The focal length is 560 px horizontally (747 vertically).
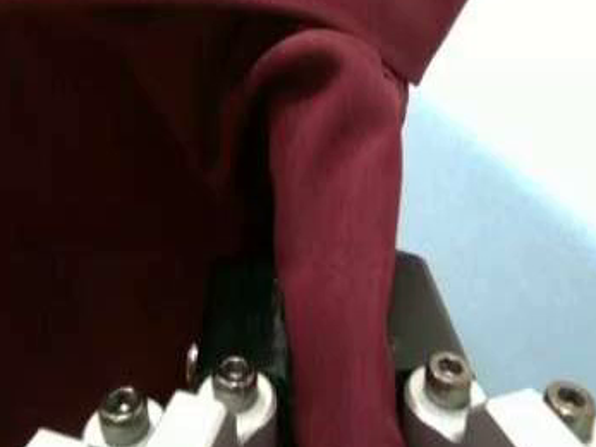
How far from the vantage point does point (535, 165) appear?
0.60m

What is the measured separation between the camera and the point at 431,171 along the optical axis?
27.07 inches

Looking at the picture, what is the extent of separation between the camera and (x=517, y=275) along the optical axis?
1.983 ft

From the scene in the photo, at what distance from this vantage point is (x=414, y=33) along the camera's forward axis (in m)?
0.13

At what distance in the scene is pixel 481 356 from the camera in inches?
25.21

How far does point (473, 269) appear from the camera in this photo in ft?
2.13

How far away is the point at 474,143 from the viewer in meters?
0.64

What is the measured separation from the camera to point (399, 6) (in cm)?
12.5

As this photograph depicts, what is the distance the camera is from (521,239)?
1.971 feet
